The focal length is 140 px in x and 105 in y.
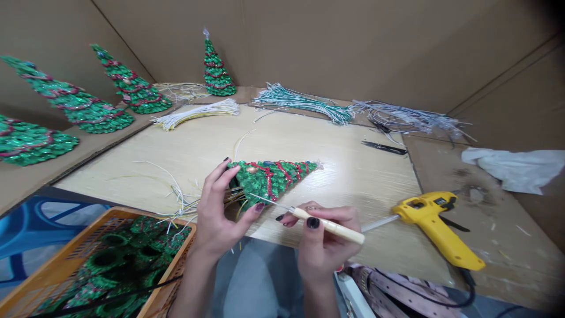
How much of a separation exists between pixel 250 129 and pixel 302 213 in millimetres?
316

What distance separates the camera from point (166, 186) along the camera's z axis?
25.4cm

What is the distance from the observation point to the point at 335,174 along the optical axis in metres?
0.288

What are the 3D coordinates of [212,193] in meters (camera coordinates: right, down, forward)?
(-0.078, 0.051, 0.158)

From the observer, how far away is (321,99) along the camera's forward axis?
1.659ft

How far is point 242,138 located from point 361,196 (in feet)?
1.023

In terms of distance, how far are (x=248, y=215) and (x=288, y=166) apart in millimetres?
111

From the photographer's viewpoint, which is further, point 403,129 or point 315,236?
point 403,129

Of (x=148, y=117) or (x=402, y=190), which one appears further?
(x=148, y=117)

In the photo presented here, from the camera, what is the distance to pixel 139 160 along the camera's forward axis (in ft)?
0.960

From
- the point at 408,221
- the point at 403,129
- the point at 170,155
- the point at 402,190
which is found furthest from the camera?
the point at 403,129

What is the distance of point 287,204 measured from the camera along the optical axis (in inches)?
9.51

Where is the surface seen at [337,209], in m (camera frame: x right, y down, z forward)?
(0.055, 0.064, 0.136)

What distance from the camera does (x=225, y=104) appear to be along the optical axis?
1.373ft

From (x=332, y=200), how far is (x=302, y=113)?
34.8 cm

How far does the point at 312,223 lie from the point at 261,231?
12.6 cm

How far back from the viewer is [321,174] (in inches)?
11.34

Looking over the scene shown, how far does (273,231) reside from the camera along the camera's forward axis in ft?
0.707

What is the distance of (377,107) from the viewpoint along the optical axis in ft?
1.549

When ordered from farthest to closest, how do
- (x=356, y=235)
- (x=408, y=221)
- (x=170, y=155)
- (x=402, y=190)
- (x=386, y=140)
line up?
(x=386, y=140)
(x=170, y=155)
(x=402, y=190)
(x=408, y=221)
(x=356, y=235)

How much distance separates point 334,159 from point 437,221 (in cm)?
20.1

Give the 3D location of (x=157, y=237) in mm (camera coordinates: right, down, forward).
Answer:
(-635, 527, 707)

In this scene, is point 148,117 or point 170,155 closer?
point 170,155
